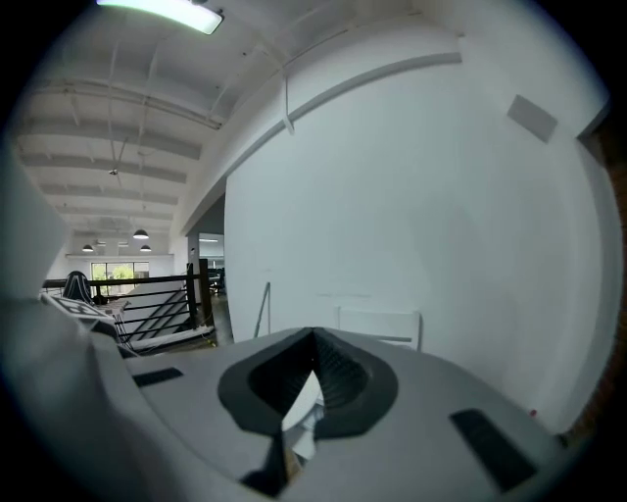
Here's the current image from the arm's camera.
depth to pixel 378,187 (inches) = 22.4
pixel 240,217 or pixel 184,281 in front = pixel 240,217
front-most of pixel 367,319, pixel 294,184 = pixel 367,319
deeper object, pixel 232,283 vs pixel 376,331 = pixel 232,283
Distance (pixel 378,187, pixel 232,283) (inches) = 53.7
